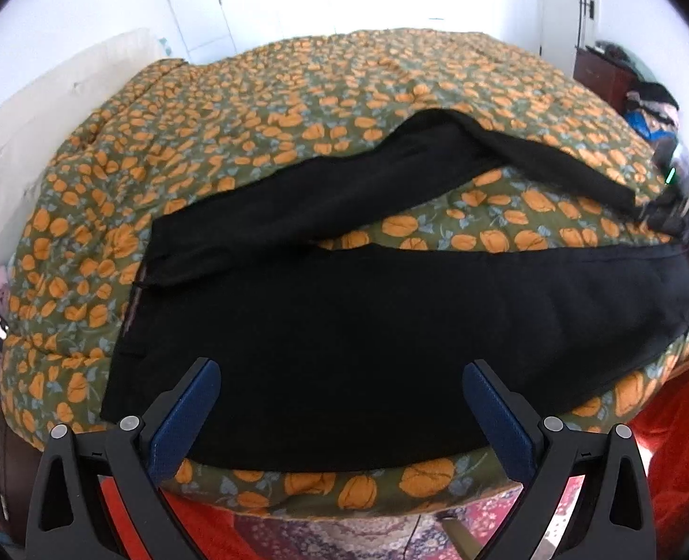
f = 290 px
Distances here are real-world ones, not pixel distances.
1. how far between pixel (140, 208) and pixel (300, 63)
Just about 0.831 m.
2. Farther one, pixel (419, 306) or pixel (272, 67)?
Pixel (272, 67) is deeper.
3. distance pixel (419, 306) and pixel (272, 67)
Close to 1.141 m.
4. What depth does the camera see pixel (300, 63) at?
It's 0.881 m away.
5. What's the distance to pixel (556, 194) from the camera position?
0.329 m.
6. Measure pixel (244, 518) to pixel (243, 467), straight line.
Straight line: 0.083 m.
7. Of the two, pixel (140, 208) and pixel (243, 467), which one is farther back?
The more distant is pixel (140, 208).
